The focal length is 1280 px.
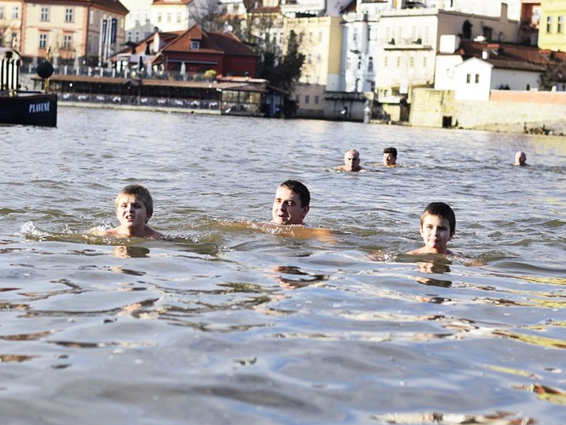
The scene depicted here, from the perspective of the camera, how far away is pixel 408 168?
79.9 ft

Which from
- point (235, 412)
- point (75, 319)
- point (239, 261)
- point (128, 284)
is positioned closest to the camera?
point (235, 412)

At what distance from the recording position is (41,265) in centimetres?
823

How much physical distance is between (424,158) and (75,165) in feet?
43.4

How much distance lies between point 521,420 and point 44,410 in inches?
68.1

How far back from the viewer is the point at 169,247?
9.42 metres

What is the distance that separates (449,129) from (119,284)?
71330 millimetres

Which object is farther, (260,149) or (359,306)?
(260,149)

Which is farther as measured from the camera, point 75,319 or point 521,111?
point 521,111

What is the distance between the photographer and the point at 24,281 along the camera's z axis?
7.50 m

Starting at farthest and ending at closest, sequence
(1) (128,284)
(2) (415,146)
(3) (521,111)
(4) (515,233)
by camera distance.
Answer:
1. (3) (521,111)
2. (2) (415,146)
3. (4) (515,233)
4. (1) (128,284)

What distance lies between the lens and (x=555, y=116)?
71.2m

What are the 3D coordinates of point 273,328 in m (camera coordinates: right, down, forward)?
(-0.05, 0.55, 6.15)

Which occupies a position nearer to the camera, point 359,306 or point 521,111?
point 359,306

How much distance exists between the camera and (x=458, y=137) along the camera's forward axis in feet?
190

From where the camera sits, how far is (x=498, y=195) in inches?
724

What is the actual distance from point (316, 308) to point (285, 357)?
1365 millimetres

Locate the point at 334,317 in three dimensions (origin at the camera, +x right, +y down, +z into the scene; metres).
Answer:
(0.26, 0.54, 6.57)

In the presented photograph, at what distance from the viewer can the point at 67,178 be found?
1718 centimetres

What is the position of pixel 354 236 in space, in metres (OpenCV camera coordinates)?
(0.61, 0.21, 11.02)

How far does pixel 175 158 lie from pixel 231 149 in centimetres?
618

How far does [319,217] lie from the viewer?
1321 cm

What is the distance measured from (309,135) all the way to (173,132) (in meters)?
8.16
